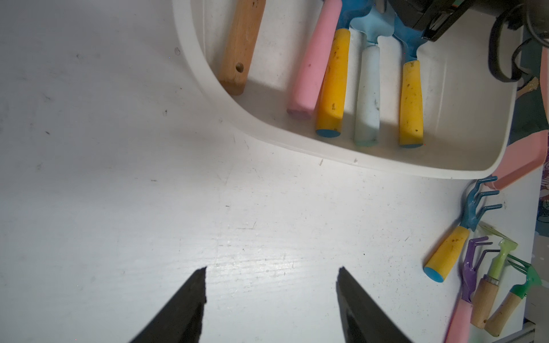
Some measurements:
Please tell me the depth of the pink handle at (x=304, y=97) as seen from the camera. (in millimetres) Roughly 181 mm.
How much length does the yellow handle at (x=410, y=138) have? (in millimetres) Roughly 101 mm.
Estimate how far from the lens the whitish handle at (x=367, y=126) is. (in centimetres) Roughly 21.1 cm.
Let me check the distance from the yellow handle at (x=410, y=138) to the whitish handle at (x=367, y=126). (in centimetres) Roughly 7.7 cm.
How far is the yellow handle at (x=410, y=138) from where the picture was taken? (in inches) Roughly 9.5 in.
